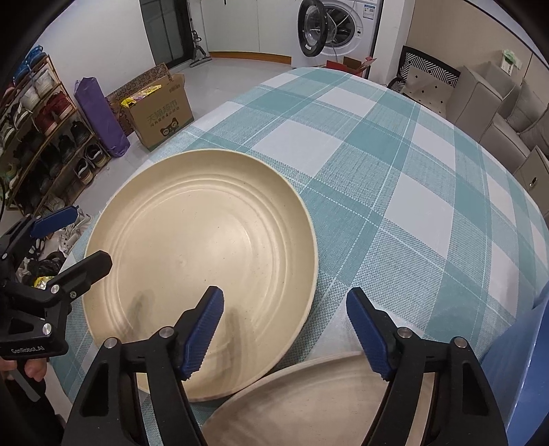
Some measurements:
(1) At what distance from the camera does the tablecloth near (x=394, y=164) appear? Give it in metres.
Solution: 0.204 m
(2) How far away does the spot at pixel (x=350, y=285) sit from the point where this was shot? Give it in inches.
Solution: 5.8 in
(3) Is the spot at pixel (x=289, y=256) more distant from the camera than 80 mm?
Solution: yep
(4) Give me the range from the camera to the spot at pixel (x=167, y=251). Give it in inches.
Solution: 6.0 in
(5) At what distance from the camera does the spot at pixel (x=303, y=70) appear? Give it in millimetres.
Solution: 327 mm
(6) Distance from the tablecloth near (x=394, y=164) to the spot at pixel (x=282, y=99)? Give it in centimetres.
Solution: 18.4 cm
